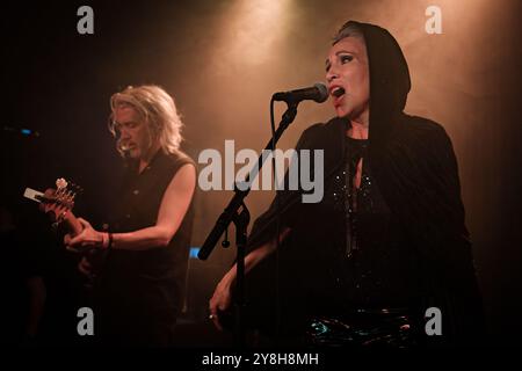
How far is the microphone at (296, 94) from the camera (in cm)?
274.8
